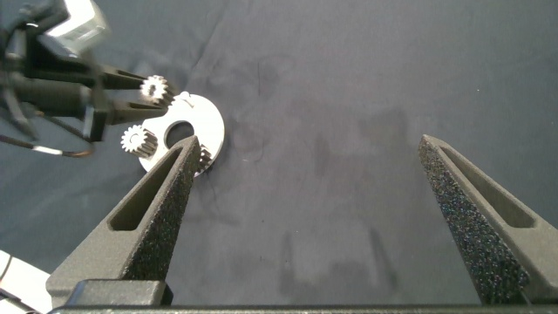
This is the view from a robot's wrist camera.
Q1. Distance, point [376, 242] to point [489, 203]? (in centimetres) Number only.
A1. 27.2

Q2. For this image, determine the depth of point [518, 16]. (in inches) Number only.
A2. 15.4

